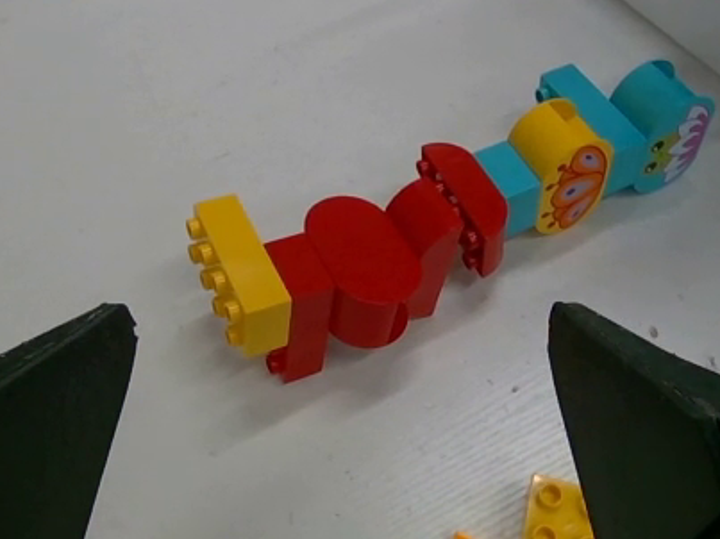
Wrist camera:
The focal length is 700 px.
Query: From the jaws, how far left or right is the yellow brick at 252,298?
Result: 0.036 metres left, roughly.
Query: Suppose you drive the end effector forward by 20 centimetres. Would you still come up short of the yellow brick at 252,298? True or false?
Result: false
